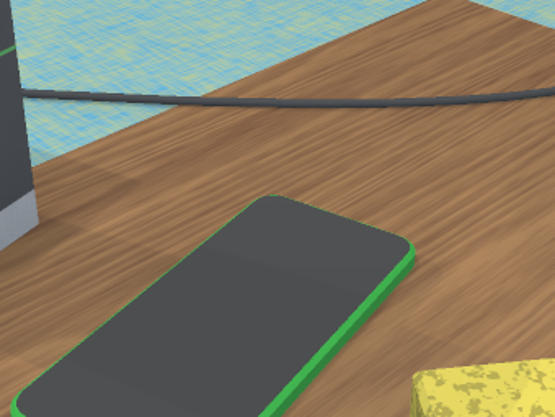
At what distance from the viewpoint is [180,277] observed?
1.263 feet

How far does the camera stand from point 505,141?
0.482 m

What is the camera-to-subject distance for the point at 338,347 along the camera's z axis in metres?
0.360

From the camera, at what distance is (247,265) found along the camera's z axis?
1.281ft

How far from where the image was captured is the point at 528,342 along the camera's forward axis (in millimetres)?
367

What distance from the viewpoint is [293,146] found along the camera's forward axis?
0.479 metres

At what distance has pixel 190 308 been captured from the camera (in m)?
0.370

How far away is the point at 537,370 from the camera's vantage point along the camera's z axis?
1.030ft
